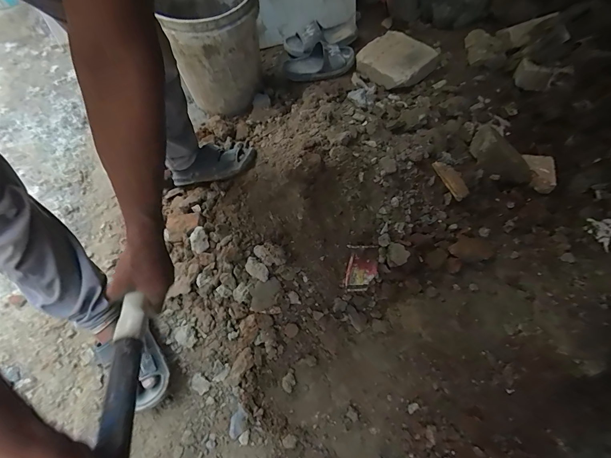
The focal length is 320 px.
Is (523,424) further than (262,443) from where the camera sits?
Yes

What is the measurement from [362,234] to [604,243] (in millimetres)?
631

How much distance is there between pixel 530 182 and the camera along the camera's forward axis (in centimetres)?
88.6

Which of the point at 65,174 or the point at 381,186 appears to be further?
the point at 65,174

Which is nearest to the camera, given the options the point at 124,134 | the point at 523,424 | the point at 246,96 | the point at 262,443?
the point at 124,134

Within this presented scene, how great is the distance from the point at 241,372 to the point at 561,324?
2.425 ft

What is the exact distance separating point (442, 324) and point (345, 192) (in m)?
0.38

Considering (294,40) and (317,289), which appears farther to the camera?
(294,40)

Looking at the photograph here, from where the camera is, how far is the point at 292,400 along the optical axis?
66.3 cm

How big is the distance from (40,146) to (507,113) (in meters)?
1.62

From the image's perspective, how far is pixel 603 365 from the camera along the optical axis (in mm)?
715

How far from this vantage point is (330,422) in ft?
2.13

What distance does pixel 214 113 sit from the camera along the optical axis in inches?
43.04

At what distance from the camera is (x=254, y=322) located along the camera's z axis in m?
0.70

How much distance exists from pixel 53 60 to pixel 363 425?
1.88m

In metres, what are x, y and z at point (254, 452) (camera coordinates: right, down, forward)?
(-0.102, 0.443, 0.626)

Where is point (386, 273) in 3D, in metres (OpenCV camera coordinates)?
(0.195, 0.106, 0.760)

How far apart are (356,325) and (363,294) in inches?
3.02

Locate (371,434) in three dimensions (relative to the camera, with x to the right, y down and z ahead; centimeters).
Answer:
(13.5, 42.0, 64.6)

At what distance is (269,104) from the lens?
1.04 metres

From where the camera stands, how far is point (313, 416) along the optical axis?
0.65m

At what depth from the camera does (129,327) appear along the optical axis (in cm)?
39.9

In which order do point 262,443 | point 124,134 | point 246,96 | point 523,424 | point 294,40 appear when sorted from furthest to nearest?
point 294,40, point 246,96, point 523,424, point 262,443, point 124,134
